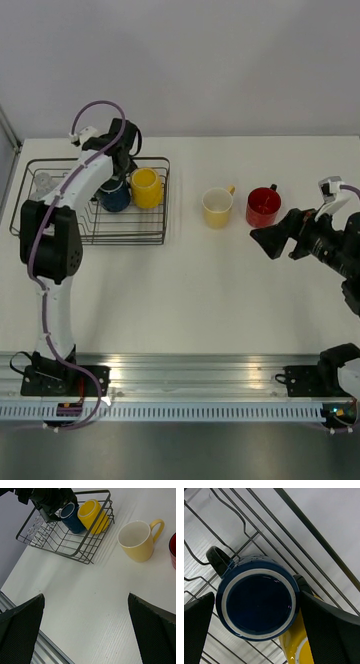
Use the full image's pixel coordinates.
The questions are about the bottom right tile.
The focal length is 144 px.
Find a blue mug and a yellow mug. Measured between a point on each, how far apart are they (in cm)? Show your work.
Blue mug: at (258, 601), depth ≈ 13.4 cm
Yellow mug: at (297, 649), depth ≈ 14.5 cm
Difference in the image plane ≈ 6.5 cm
Depth difference = 14.5 − 13.4 = 1.1 cm
Straight-line distance = √(difference in the image plane² + depth difference²) = √(6.5² + 1.1²) = 6.6 cm
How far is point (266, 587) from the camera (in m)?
0.131
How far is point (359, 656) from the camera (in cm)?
6.2
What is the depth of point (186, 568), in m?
0.226
